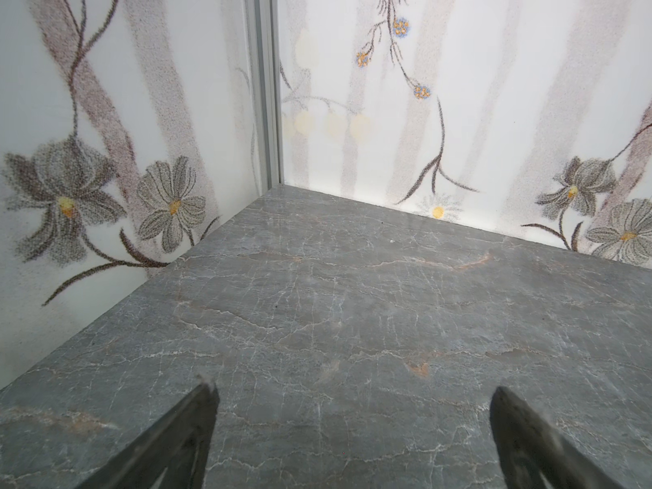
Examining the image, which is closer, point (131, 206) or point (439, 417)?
point (439, 417)

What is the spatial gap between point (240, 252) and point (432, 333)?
0.236m

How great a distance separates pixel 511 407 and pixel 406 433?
13.7 cm

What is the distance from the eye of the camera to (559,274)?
33.2cm

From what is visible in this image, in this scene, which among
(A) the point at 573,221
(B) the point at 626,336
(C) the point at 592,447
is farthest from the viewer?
(A) the point at 573,221

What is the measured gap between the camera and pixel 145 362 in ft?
0.757

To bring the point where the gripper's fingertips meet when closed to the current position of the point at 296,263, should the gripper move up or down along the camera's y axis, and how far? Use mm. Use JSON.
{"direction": "up", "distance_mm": 29}

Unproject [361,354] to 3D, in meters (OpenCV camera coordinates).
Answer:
(0.033, 0.090, 0.237)

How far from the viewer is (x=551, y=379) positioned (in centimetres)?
21.8

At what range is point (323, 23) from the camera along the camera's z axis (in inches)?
15.67

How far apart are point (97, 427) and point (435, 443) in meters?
0.224

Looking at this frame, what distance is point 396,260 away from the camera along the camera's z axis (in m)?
0.345

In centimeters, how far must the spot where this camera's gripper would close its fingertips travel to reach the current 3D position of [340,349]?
15.1

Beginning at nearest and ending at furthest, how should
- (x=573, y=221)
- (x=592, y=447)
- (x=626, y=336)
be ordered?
(x=592, y=447)
(x=626, y=336)
(x=573, y=221)

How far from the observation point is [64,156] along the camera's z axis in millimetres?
254

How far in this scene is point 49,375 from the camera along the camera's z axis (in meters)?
0.222

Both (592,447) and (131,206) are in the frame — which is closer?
(592,447)

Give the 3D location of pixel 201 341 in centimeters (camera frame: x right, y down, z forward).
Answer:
(-10.5, 7.7, 24.6)

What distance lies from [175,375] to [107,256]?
15.9cm

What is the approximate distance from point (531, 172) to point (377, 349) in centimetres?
36.5

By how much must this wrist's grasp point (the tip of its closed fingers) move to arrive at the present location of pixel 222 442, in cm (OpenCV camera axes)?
(-7.5, 7.0, 9.2)

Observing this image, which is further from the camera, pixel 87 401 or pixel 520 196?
pixel 520 196

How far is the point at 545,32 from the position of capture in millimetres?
316

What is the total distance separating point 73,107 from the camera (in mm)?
252

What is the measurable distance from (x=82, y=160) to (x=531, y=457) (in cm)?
35.7

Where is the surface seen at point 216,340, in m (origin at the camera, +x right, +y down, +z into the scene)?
(-0.092, 0.077, 0.246)

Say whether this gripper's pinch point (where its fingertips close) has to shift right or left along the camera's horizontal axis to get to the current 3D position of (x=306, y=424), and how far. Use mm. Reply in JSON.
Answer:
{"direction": "left", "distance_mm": 22}
